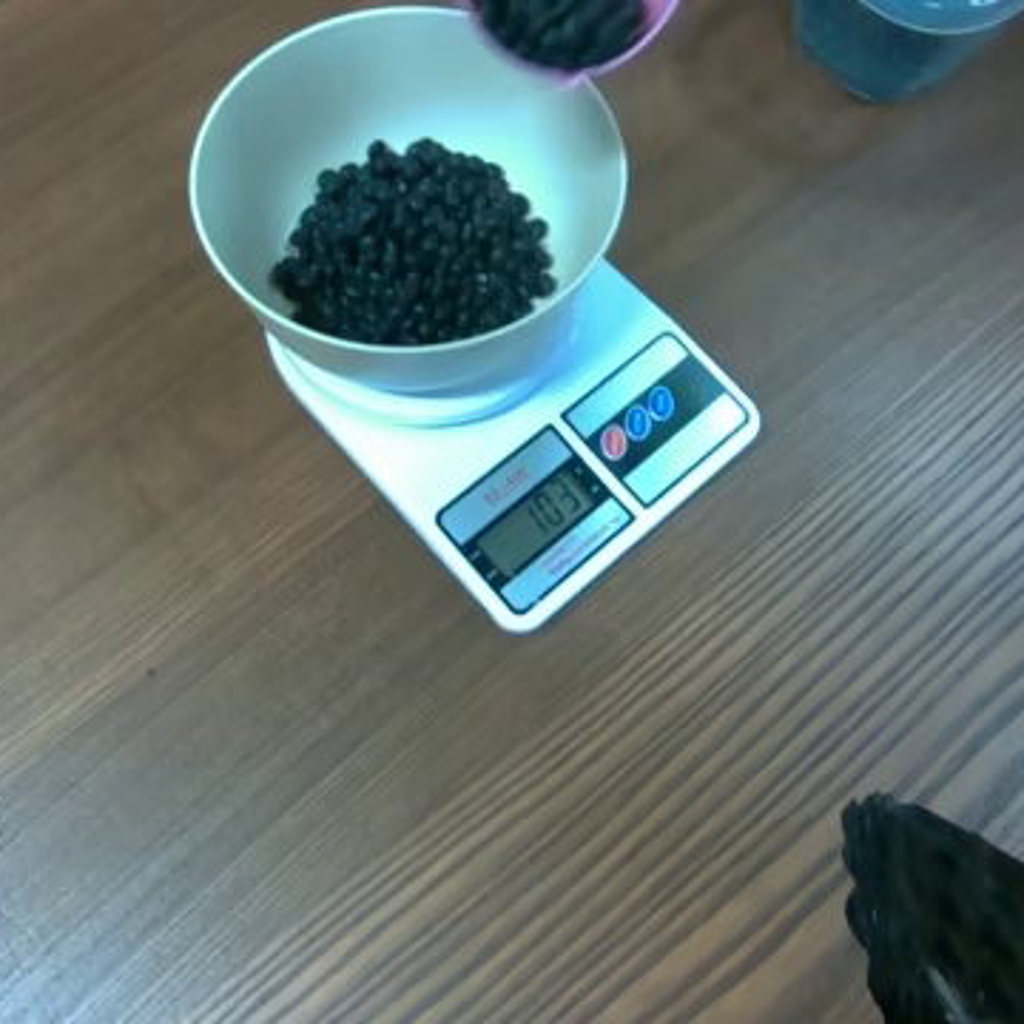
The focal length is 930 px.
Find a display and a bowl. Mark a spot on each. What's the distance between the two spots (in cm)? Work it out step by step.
Display: pixel (556, 507), depth: about 39.1 cm
Bowl: pixel (391, 72), depth: about 39.9 cm
Offset in the image plane: about 20.1 cm
Depth offset = 39.9 - 39.1 = 0.8 cm
Distance = sqrt(offset in the image plane^2 + depth offset^2) = sqrt(20.1^2 + 0.8^2) = 20.1 cm
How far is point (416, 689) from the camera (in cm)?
38.3
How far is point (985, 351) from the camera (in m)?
0.437
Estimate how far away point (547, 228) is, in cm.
40.5
